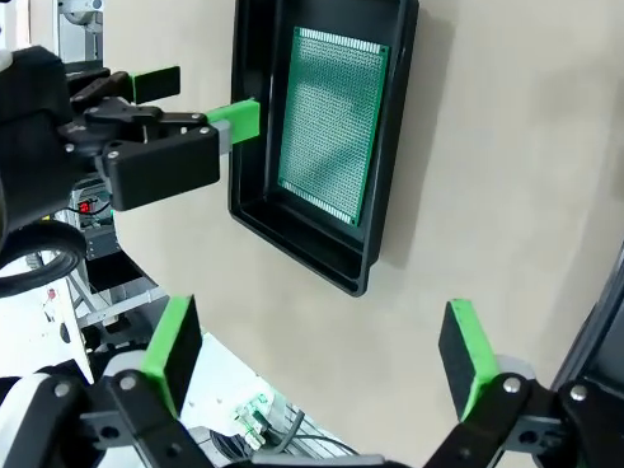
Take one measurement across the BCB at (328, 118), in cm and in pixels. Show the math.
Real size ≈ 12.1 cm
Endpoints: (313, 205), (343, 36)
Apparent size = √((343 - 313)² + (205 - 36)²) = 172 px
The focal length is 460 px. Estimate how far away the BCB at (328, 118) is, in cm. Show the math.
Depth = focal length × real size / apparent size = 460 × 12.1 / 172 = 32.4 cm
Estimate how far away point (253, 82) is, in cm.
32.0
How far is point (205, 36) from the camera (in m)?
0.381
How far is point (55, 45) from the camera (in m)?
1.235
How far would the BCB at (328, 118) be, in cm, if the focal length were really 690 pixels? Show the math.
Depth = focal length × real size / apparent size = 690 × 12.1 / 172 = 48.5 cm
